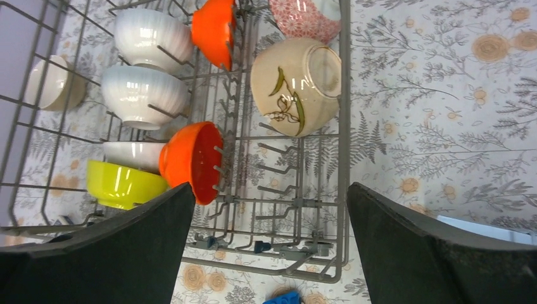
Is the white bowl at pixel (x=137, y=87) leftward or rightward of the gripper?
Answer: Left
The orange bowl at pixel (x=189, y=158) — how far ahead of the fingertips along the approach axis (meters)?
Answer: Roughly 0.118 meters
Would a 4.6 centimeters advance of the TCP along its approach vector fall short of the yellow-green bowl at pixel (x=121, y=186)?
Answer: Yes
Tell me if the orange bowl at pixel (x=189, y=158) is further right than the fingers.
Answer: No
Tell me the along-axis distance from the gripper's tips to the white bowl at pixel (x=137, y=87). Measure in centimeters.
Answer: Roughly 21.6 centimeters
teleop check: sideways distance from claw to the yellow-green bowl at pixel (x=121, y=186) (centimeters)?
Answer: Left by 18.6 centimeters
